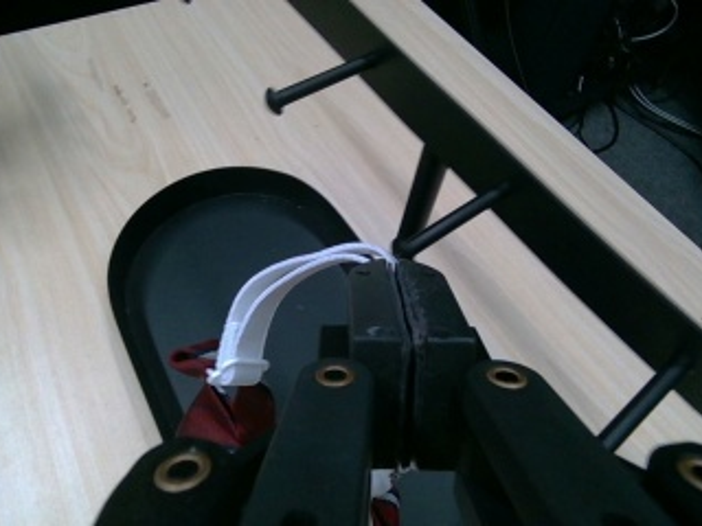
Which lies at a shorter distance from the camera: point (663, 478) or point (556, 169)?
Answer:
Of point (663, 478) and point (556, 169), nearest the camera position is point (663, 478).
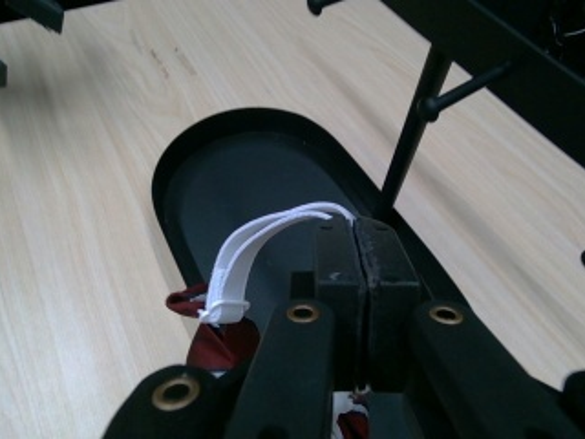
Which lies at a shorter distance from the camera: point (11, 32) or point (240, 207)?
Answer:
Of point (11, 32) and point (240, 207), nearest the camera position is point (240, 207).
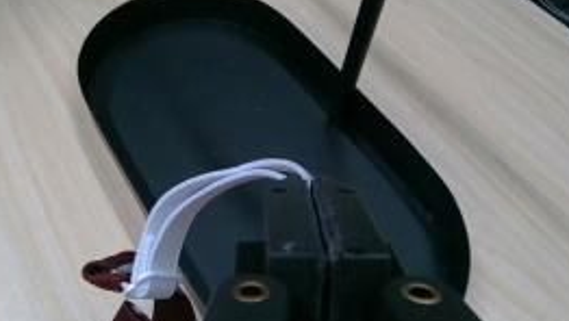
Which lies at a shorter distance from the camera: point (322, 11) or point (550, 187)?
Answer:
Of point (322, 11) and point (550, 187), nearest the camera position is point (550, 187).
